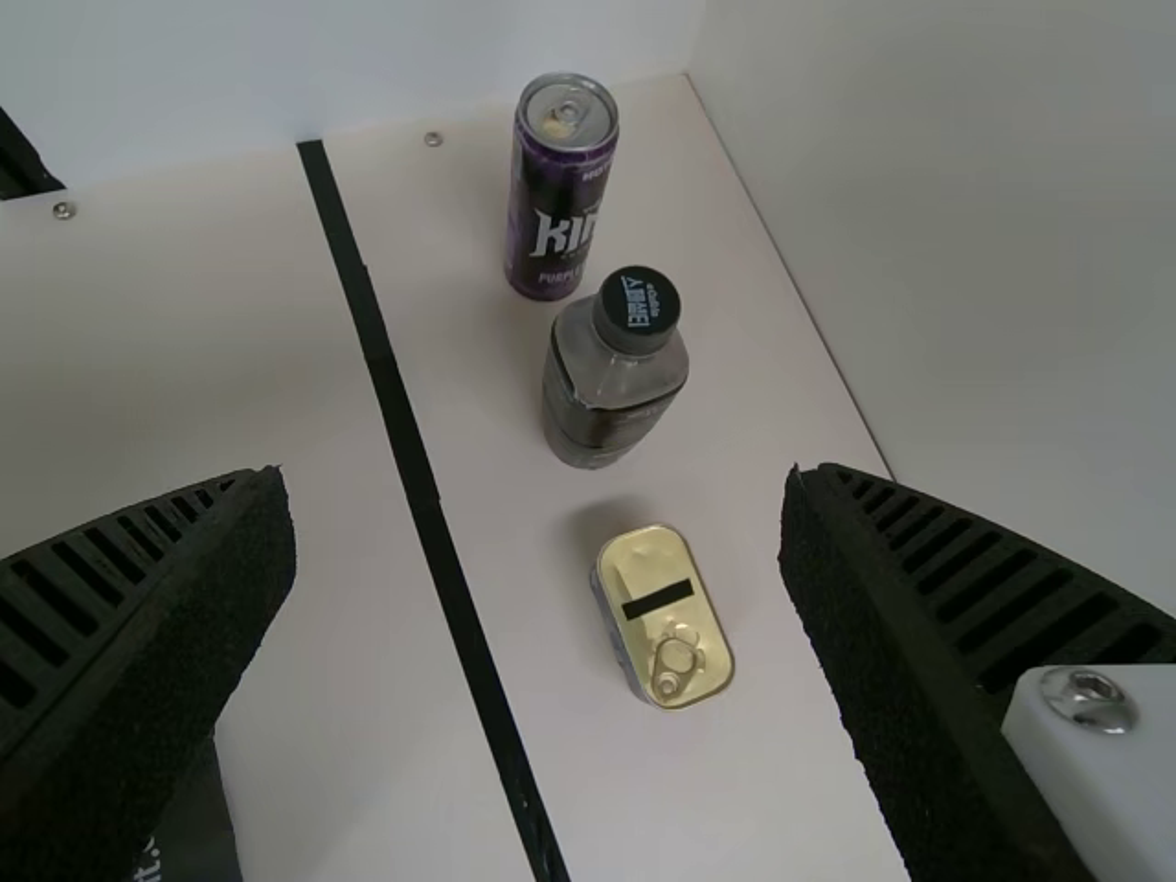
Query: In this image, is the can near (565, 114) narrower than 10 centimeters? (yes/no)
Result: Yes.
